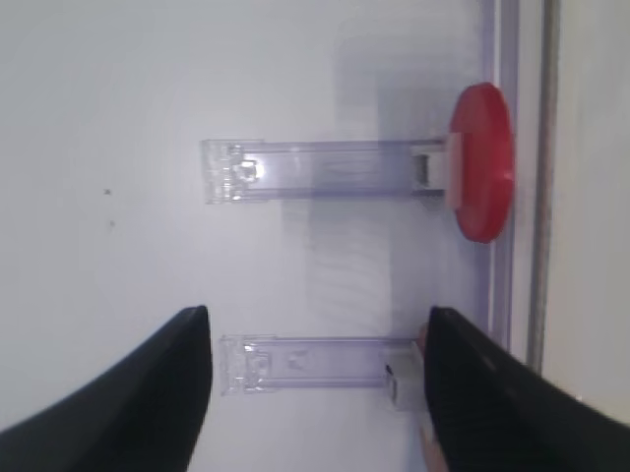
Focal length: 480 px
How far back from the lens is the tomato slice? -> ~225 mm
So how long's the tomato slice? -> ~78 mm
